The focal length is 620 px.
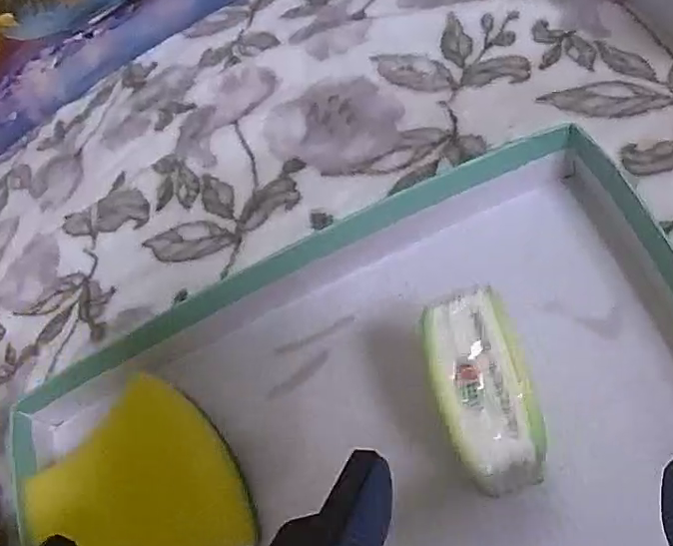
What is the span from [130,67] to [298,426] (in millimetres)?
321

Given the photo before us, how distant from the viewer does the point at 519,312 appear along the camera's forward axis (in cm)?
22.0

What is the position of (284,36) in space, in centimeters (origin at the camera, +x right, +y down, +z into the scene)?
(-3.9, -14.6, 36.6)

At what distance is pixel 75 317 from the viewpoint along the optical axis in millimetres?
322

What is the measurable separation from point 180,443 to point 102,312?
125 millimetres

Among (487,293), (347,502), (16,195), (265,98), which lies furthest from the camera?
(16,195)

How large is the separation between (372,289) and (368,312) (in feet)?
0.03

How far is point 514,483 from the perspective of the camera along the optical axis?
178 mm

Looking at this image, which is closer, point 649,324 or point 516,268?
point 649,324

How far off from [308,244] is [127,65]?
285mm

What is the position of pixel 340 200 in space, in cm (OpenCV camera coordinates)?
(0.2, -3.3, 28.3)

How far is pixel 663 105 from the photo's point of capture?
24.1 cm

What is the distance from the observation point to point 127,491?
0.718 feet

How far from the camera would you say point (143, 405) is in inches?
9.16

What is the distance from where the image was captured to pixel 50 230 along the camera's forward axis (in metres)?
0.37

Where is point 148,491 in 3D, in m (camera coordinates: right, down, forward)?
(-0.075, 0.079, 0.215)

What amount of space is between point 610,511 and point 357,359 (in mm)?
110

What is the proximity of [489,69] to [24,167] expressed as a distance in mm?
353

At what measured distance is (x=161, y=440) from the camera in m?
0.22

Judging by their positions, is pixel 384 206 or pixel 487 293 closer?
pixel 487 293

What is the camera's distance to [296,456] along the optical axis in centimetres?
23.0

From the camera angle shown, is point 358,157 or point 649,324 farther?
point 358,157

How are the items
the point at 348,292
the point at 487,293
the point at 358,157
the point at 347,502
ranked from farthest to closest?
the point at 358,157, the point at 348,292, the point at 487,293, the point at 347,502
